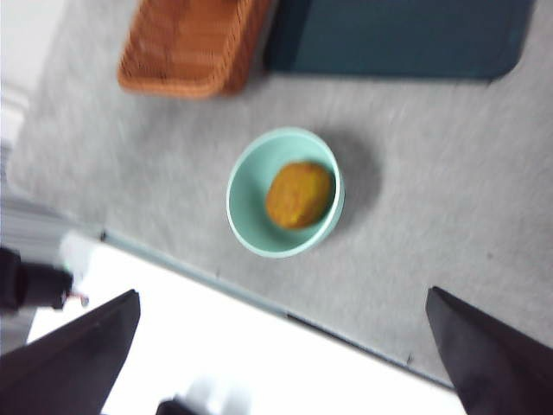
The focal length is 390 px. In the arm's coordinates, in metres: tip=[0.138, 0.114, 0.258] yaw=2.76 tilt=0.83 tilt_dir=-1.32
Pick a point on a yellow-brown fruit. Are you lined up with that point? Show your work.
Yellow-brown fruit: at (299, 194)
Where the gripper would land, going straight down: (442, 310)
Offset right in the picture: about -0.104 m
Offset up in the picture: about 0.101 m
Picture right, in the arm's axes = (cos(yaw), sin(yaw)) = (cos(2.76), sin(2.76)) = (-0.928, 0.372)
Picture up, in the arm's axes = (-sin(yaw), cos(yaw)) = (-0.372, -0.928)
Move = offset right * picture right + offset up * picture up = -0.104 * (-0.928, 0.372) + 0.101 * (-0.372, -0.928) = (0.059, -0.132) m
New position = tip + move = (0.138, 0.114) + (0.059, -0.132) = (0.197, -0.018) m
Distance to move = sqrt(0.059^2 + (-0.132)^2) = 0.145 m
Lined up (within 0.02 m)? 0.145 >= 0.02, so no
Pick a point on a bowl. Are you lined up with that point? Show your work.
Bowl: at (246, 221)
Where the gripper would land, going straight down: (442, 310)
Offset right in the picture: about -0.164 m
Offset up in the picture: about 0.082 m
Picture right, in the arm's axes = (cos(yaw), sin(yaw)) = (cos(2.76), sin(2.76)) = (-0.928, 0.372)
Picture up, in the arm's axes = (-sin(yaw), cos(yaw)) = (-0.372, -0.928)
Move = offset right * picture right + offset up * picture up = -0.164 * (-0.928, 0.372) + 0.082 * (-0.372, -0.928) = (0.122, -0.137) m
New position = tip + move = (0.138, 0.114) + (0.122, -0.137) = (0.260, -0.023) m
Distance to move = sqrt(0.122^2 + (-0.137)^2) = 0.183 m
Lined up (within 0.02 m)? 0.183 >= 0.02, so no
